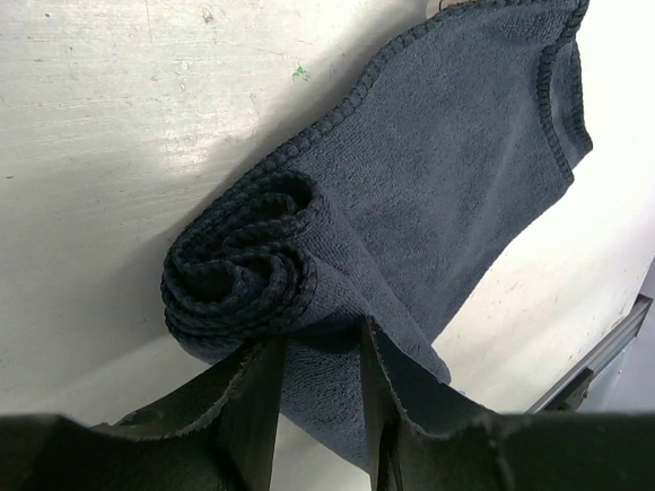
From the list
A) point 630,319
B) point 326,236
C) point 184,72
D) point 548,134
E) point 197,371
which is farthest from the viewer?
point 630,319

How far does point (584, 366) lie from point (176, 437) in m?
0.636

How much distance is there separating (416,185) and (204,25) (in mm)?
97

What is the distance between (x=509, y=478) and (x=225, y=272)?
105 mm

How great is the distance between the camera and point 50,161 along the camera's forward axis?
10.7 centimetres

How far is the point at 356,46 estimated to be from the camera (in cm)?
14.6

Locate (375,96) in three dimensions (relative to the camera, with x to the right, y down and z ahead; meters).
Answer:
(0.016, -0.050, 0.147)

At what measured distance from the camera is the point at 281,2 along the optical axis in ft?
0.411

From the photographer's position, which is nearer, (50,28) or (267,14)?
(50,28)

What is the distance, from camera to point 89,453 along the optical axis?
38 mm

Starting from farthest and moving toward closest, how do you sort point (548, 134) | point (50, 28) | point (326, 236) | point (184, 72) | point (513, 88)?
point (548, 134), point (513, 88), point (326, 236), point (184, 72), point (50, 28)

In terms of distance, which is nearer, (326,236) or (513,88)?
(326,236)

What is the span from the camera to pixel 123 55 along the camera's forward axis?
10.8cm

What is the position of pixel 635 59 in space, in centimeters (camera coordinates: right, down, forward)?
(20.7, -12.5, 28.3)

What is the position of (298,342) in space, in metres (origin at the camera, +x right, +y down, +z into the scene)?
(-0.009, 0.032, 0.147)

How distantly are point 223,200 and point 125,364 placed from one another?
6.2 cm

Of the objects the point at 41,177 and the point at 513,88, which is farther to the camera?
the point at 513,88

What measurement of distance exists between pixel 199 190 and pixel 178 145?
0.049 ft

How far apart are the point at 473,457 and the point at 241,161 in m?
0.118

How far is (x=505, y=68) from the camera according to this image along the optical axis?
18.1 cm

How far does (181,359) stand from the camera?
0.156 meters

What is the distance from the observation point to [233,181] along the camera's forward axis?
5.49 inches

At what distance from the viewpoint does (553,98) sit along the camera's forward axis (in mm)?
208
